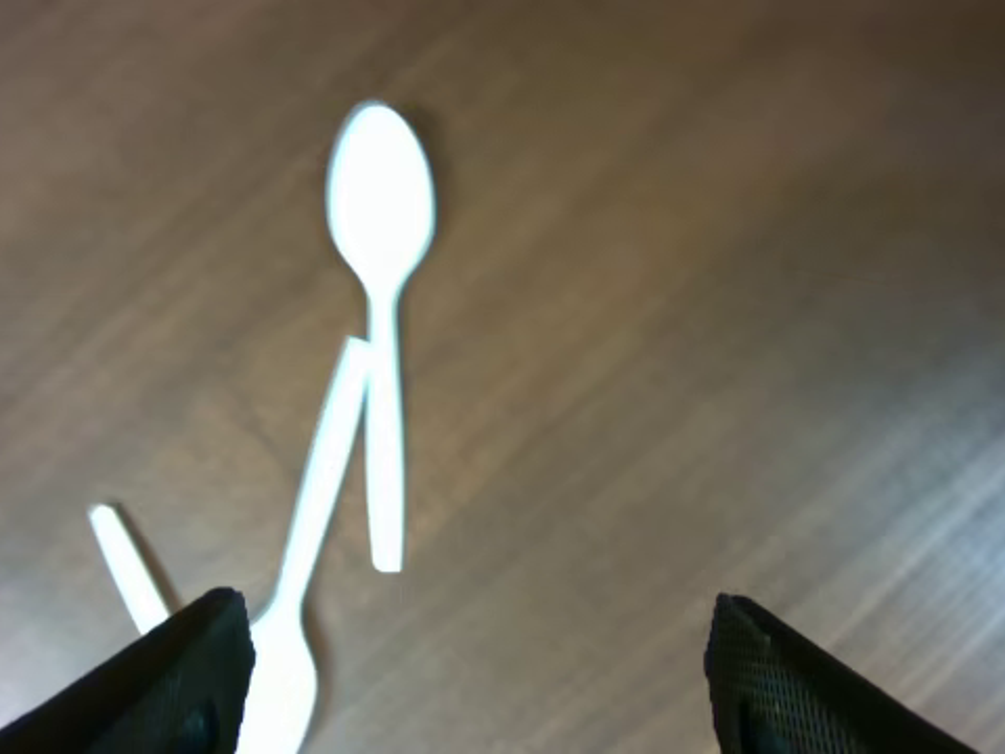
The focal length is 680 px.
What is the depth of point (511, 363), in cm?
25.3
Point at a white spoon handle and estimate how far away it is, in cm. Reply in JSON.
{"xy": [338, 428], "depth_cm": 25.5}
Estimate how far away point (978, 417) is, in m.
0.240
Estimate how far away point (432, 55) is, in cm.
26.7
